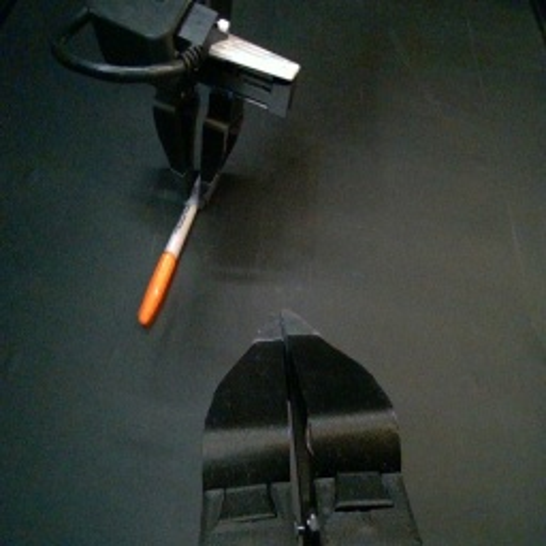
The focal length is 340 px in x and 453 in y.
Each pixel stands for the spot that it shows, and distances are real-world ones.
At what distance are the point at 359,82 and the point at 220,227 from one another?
0.753 feet

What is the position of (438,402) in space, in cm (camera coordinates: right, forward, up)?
(13.8, 27.7, -7.8)

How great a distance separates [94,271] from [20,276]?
0.065 m

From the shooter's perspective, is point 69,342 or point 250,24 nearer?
point 69,342

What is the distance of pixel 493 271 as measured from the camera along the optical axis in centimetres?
32.3

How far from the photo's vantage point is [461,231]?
338mm

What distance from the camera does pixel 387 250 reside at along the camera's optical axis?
32.6cm

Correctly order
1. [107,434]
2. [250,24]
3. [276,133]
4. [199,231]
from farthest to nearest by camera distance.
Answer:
[250,24]
[276,133]
[199,231]
[107,434]

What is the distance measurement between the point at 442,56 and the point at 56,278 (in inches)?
19.34

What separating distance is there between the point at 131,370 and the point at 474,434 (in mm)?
283

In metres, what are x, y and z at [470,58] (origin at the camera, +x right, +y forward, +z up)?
(0.262, 0.437, 0.216)

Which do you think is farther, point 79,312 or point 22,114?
point 22,114

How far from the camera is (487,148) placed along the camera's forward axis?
1.251ft

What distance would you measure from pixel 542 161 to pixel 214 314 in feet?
1.281

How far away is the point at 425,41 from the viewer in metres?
0.445

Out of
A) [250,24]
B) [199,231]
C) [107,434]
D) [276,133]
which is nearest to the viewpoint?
[107,434]

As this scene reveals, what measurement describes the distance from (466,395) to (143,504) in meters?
0.264

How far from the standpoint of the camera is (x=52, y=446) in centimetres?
24.9

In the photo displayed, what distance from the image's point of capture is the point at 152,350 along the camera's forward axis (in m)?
0.279

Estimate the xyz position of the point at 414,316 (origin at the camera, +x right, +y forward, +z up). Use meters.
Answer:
(0.129, 0.303, -0.027)

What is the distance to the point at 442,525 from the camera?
9.62 inches

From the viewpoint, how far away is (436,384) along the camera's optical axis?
28.2cm

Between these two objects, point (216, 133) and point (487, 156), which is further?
point (487, 156)
